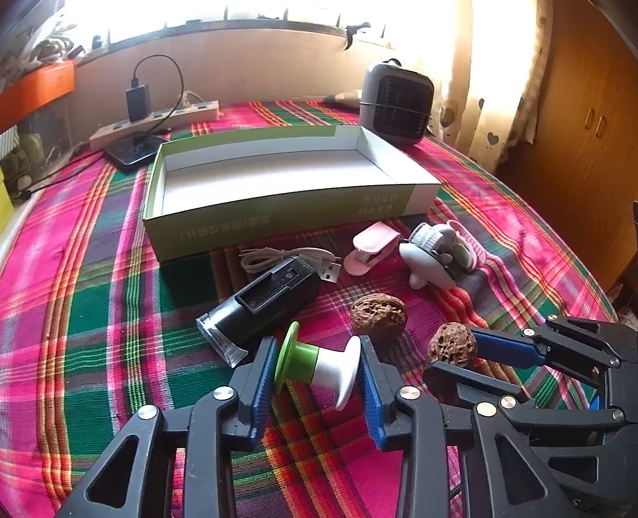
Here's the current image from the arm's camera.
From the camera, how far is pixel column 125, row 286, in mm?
136 millimeters
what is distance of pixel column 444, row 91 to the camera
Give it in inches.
18.0 inches
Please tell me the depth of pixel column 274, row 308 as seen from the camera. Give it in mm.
121 millimeters
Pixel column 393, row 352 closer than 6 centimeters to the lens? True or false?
False
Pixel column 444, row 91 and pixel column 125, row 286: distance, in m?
0.663 meters
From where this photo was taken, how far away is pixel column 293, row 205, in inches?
6.7 inches
